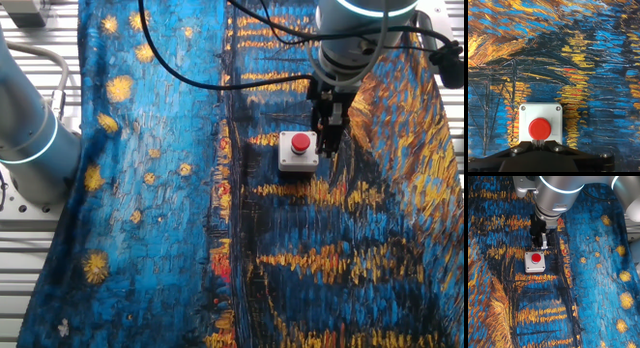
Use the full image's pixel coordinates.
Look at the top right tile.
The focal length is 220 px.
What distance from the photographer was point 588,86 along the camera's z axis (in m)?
0.39

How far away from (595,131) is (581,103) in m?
0.06

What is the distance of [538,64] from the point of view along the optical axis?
1.277 ft

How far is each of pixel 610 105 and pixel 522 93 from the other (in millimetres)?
159

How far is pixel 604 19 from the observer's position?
0.39m

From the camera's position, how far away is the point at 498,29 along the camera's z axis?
387 mm

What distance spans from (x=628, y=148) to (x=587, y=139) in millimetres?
74

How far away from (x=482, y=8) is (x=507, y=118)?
20.5 centimetres

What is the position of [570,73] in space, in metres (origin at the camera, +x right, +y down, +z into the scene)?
(0.031, -0.023, 0.392)

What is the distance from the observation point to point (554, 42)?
15.36 inches

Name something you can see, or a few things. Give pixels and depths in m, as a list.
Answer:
- button (540,127): 0.306 m

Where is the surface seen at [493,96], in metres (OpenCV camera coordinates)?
(-0.111, 0.019, 0.388)

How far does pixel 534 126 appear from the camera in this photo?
0.30 meters

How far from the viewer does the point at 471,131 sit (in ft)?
1.27

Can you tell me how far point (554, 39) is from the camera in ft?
1.28
